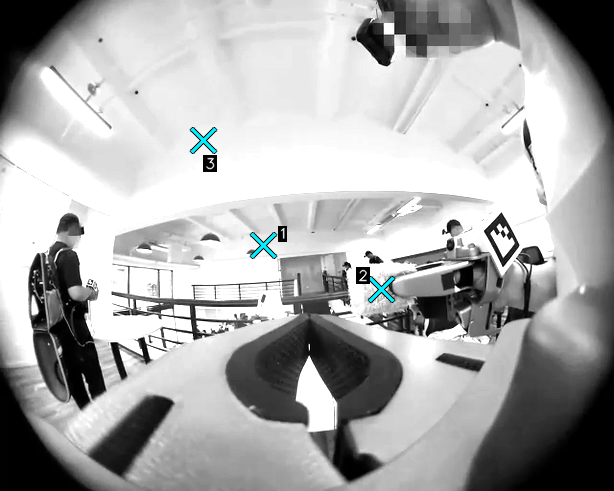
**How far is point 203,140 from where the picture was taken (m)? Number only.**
1.83

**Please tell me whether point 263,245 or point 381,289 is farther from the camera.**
point 263,245

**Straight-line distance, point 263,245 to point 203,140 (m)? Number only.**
5.69

